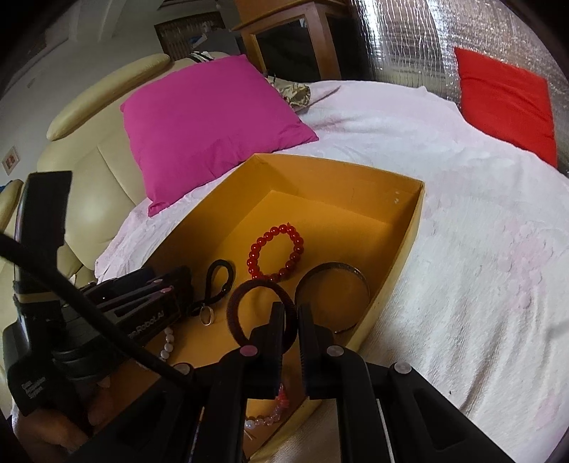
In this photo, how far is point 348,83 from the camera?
18.27 inches

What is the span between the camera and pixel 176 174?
0.37 m

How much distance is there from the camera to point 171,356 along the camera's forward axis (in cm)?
18.1

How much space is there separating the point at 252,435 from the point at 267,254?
16.9 cm

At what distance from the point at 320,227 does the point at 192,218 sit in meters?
0.14

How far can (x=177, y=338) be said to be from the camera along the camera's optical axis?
7.57 inches

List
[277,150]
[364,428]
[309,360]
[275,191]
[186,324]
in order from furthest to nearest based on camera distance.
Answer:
1. [277,150]
2. [275,191]
3. [186,324]
4. [309,360]
5. [364,428]

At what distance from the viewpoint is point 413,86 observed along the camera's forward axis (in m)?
0.60

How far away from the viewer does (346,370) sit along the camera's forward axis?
6.7 cm

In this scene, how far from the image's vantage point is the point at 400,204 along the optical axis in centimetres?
17.2

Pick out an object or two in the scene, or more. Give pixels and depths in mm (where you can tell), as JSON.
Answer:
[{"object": "metal bangle", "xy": [334, 265]}, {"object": "dark red ring", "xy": [237, 296]}, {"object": "black loop strap", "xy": [221, 263], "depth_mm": 220}, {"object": "red cushion", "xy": [504, 103]}]

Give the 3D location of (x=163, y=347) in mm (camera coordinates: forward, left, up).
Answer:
(189, 133, -103)

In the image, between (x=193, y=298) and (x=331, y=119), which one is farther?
(x=331, y=119)

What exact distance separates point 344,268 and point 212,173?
0.34 m

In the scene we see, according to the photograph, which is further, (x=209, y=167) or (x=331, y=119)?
(x=331, y=119)

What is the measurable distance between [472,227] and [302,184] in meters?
0.21

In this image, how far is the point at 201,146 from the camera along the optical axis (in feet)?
1.19

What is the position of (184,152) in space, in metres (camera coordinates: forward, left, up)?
(0.356, 0.199, 0.189)
